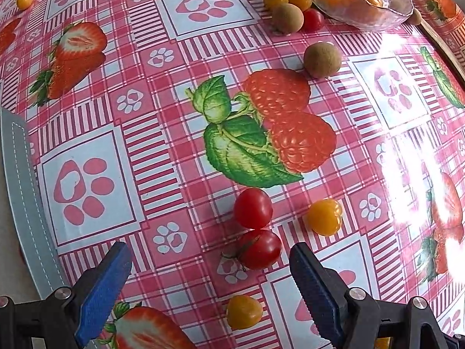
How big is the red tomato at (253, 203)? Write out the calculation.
Actual size: about 2.1 cm
Endpoints: (253, 188), (253, 228)
Apparent size = 228 - 188 = 40 px
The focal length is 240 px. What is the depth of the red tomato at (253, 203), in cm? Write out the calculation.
Distance from the camera = focal length * actual size / apparent size = 240 * 2.1 / 40 = 12.6 cm
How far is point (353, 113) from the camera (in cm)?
14.4
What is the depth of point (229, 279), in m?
0.130
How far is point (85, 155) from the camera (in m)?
0.145
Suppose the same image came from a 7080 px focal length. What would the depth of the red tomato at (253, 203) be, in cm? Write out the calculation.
Distance from the camera = focal length * actual size / apparent size = 7080 * 2.1 / 40 = 371.7 cm
